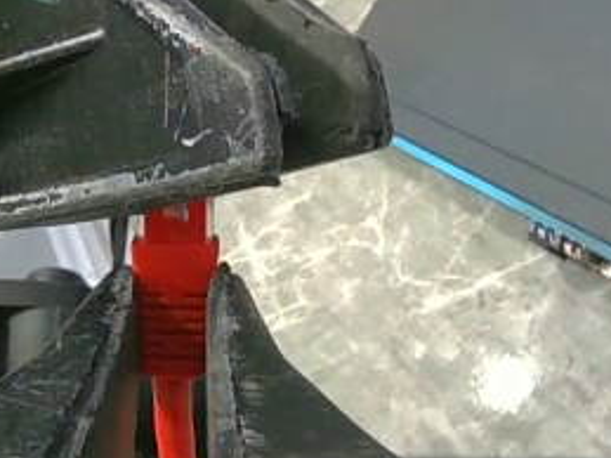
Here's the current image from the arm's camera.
the red plug at pixel <182, 251> z-depth: 140 mm
depth to pixel <15, 385>: 96 mm
pixel <567, 64> → the red plug at pixel <182, 251> length: 330 mm
pixel <390, 230> distance from pixel <15, 385>: 428 mm
